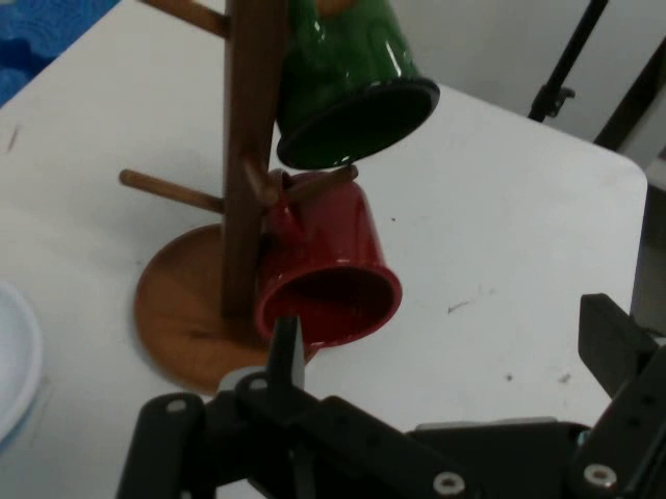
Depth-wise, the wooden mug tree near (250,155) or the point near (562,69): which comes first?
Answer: wooden mug tree
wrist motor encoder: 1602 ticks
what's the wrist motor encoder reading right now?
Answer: the wrist motor encoder reads 1602 ticks.
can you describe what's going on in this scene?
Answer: a wooden stand with pegs sits on a white table, holding a green mug up high and a red mug lower down. black gripper fingers reach in from the bottom of the view, and part of a white round dish shows at the left edge.
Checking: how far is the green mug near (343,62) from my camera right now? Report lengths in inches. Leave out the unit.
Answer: 11.4
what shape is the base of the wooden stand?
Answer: the base is a flat, round disc.
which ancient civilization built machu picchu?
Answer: the inca
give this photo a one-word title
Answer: mugs
